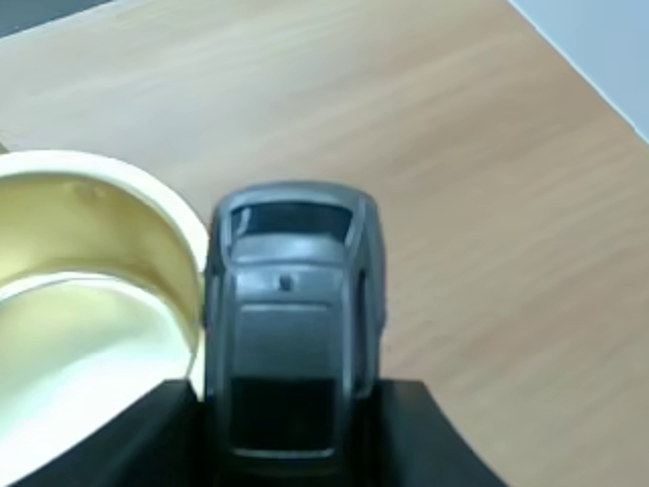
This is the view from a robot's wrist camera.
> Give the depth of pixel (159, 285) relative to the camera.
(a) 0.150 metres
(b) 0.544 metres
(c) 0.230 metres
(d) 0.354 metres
(d) 0.354 metres
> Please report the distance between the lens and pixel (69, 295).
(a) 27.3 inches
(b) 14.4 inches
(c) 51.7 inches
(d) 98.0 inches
(b) 14.4 inches
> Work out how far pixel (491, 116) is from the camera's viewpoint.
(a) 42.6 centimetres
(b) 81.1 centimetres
(a) 42.6 centimetres
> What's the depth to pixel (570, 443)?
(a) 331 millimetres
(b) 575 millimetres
(a) 331 millimetres
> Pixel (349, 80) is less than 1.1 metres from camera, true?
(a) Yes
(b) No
(a) Yes
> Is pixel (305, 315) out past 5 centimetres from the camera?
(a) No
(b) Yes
(b) Yes
